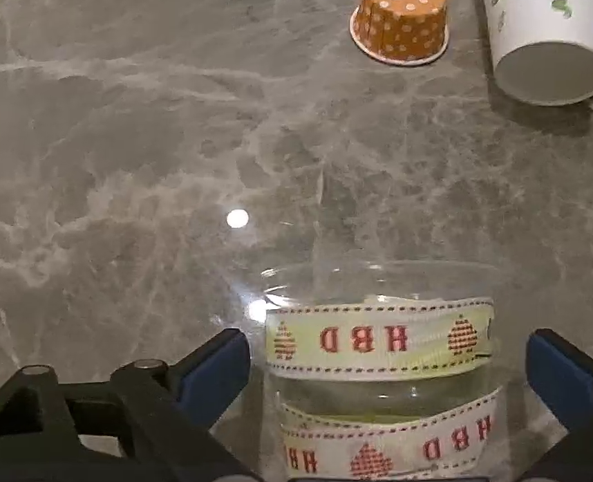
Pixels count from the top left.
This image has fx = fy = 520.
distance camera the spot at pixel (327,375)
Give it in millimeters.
about 108 mm
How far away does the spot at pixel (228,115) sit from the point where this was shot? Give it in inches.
about 8.6 in
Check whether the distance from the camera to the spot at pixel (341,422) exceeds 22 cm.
no
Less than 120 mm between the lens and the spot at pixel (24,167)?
no
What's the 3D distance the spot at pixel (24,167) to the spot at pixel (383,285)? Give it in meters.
about 0.167 m
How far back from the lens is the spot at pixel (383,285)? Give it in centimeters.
about 18.8 cm
